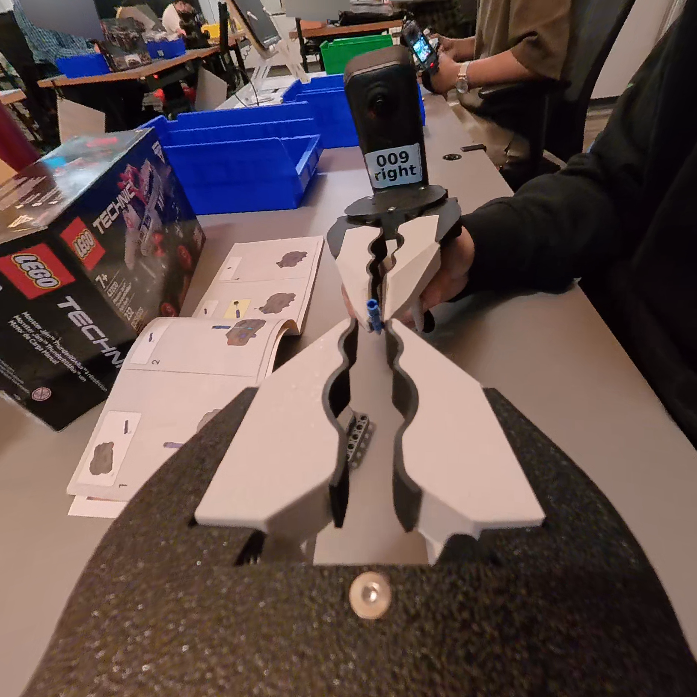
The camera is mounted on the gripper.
Guess how far the point at column 96, row 106 is from the lens. [cm]
=> ~292.6 cm
From the camera, how far is the point at column 577, row 96 in cm?
=> ~96.5 cm
I want to know how far the point at column 497, row 143 is from the camera. [cm]
=> ~107.1 cm
Ranking the point at column 446, row 174 and the point at column 457, row 476 by distance from the camera, which comes out farther?
=> the point at column 446, row 174
I'm trying to tell which is farther from the camera, the point at column 170, row 425 or the point at column 268, row 524.
=> the point at column 170, row 425
Measure the straight-line distance from the point at column 577, row 96 to the point at column 457, row 476. [cm]
=> ~132.8 cm
